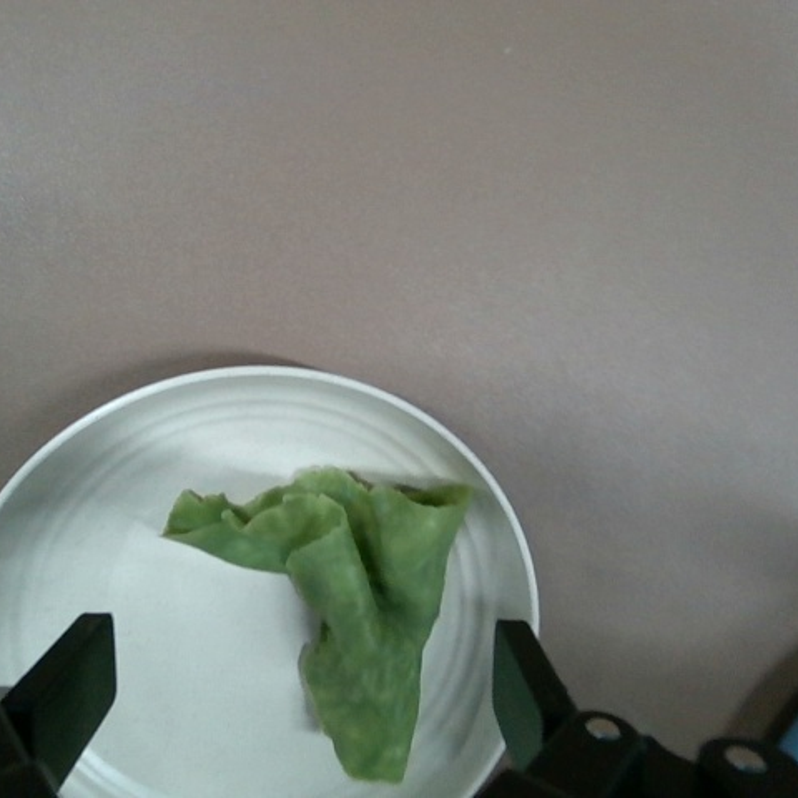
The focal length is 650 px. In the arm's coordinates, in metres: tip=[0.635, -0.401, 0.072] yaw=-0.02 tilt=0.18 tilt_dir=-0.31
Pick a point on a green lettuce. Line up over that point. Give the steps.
Green lettuce: pixel (361, 547)
Going straight down, the gripper lands at: (287, 565)
Gap right in the image ≈ 0.025 m
Gap up in the image ≈ 0.005 m
Image right, in the arm's axes = (cos(yaw), sin(yaw)) = (cos(-0.02), sin(-0.02)) = (1.000, -0.020)
Image up, in the arm's axes = (-sin(yaw), cos(yaw)) = (0.020, 1.000)
Move = gap right × image right + gap up × image up = 0.025 × (1.000, -0.020) + 0.005 × (0.020, 1.000) = (0.025, 0.005) m
Goal = tip + move = (0.635, -0.401) + (0.025, 0.005) = (0.660, -0.396) m
Distance to move = √(0.025² + 0.005²) = 0.025 m
Lined up before moving (within 0.02 m)? 0.025 ≥ 0.02, so no
